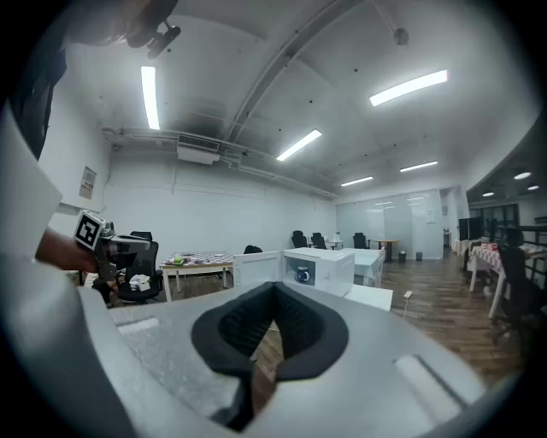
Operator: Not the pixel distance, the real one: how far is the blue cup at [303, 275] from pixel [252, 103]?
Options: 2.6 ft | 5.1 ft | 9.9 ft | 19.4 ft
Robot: 9.9 ft
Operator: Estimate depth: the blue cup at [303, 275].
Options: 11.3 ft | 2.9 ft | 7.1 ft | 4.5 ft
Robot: 2.9 ft
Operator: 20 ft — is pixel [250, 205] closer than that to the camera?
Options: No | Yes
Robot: Yes
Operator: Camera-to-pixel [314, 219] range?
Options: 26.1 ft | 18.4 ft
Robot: 18.4 ft
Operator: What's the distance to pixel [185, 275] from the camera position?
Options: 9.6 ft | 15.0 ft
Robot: 9.6 ft
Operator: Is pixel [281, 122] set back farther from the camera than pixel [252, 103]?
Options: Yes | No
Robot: Yes
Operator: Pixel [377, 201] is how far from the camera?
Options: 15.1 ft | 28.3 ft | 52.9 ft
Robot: 15.1 ft
